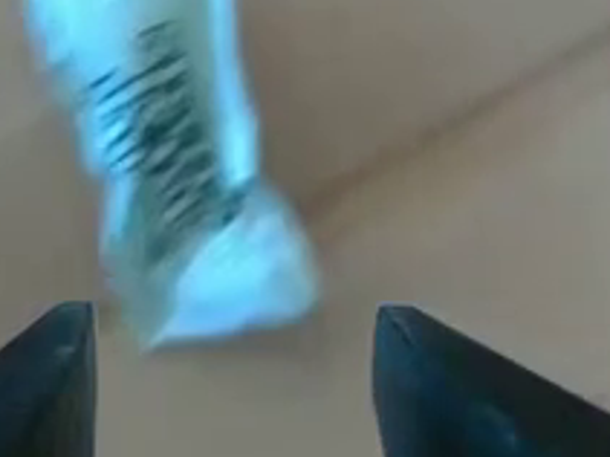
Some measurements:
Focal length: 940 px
Query: Does the spot at [599, 313] lie farther from the camera than the spot at [255, 203]?
Result: yes
Query: Does the spot at [313, 65] lie farther from the camera than the spot at [7, 371]?
Result: yes
Query: depth of the spot at [154, 7]
No need to be exact.
Result: 13 cm
Query: How much distance separates the camera from the spot at [93, 96]? No need to be exact.
Result: 13 cm
